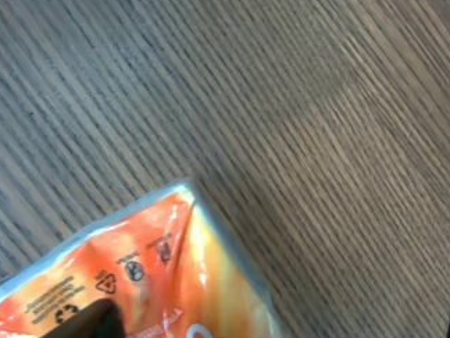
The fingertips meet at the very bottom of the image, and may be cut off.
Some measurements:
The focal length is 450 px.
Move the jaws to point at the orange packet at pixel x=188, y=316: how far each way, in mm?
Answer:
19 mm to the left and 5 mm up
